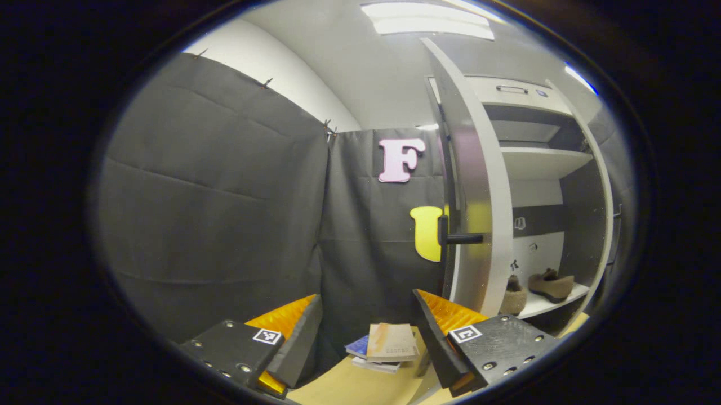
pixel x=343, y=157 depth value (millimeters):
1018
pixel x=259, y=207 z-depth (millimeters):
624
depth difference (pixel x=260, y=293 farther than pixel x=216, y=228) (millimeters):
94
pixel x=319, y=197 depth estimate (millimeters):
946
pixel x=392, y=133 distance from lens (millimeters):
992
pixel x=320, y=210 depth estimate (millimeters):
944
